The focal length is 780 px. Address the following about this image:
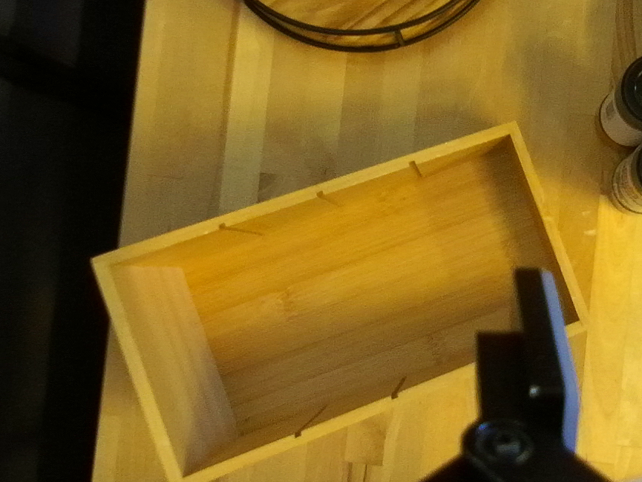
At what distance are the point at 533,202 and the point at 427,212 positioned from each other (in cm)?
9.0

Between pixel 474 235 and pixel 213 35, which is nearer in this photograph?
pixel 474 235

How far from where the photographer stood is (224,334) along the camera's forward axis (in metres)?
0.589

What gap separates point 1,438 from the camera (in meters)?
0.746

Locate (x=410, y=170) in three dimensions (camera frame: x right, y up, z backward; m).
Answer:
(0.060, 0.047, -0.516)

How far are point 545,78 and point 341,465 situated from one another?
0.324 meters

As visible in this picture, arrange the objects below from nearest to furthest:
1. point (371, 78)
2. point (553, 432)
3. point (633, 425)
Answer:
point (553, 432) < point (633, 425) < point (371, 78)

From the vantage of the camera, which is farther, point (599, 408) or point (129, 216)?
point (129, 216)

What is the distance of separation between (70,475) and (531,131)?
57.3cm

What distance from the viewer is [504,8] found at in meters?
0.570

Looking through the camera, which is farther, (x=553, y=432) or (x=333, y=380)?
(x=333, y=380)

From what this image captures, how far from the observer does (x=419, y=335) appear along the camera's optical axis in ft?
1.853

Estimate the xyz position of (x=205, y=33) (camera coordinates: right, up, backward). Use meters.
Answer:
(-0.084, 0.157, -0.613)

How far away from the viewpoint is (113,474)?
0.612 m

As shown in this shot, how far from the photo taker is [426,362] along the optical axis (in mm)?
562

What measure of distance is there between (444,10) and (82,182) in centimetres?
45.3

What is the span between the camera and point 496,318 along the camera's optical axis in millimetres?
554

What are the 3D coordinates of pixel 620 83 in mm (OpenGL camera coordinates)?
(182, 96, -452)

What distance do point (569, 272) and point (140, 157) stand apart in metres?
0.333

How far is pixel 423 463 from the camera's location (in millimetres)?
569

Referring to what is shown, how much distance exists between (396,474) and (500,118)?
10.81 inches

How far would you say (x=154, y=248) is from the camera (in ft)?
1.596

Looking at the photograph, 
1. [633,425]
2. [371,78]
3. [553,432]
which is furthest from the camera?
[371,78]
